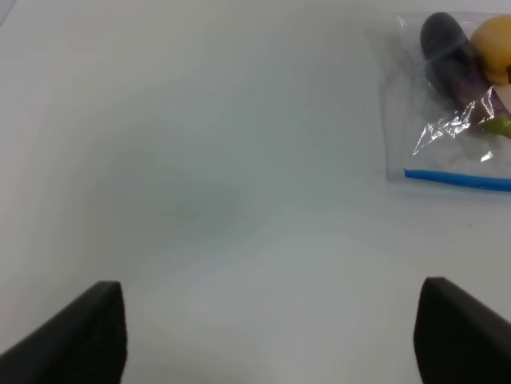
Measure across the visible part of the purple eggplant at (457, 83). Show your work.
Physical size ≈ 4.9 cm
Opposite edges: (442, 92), (481, 70)
Apparent size = sqrt((481 - 442)^2 + (92 - 70)^2) = 45 px
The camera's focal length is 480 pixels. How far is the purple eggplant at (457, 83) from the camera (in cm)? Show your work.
Distance from the camera = focal length * physical size / apparent size = 480 * 4.9 / 45 = 52.3 cm
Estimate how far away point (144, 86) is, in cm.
50.2
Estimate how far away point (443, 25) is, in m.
0.56
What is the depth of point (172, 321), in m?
0.35
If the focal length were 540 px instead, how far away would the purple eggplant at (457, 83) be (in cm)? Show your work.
Distance from the camera = focal length * physical size / apparent size = 540 * 4.9 / 45 = 58.8 cm
